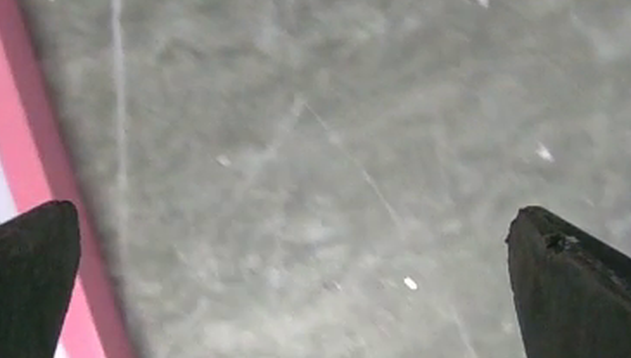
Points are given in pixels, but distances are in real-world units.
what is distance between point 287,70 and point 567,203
0.126 m
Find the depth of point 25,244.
0.125 m
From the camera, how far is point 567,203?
0.301 m
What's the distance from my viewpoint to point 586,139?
0.292 m
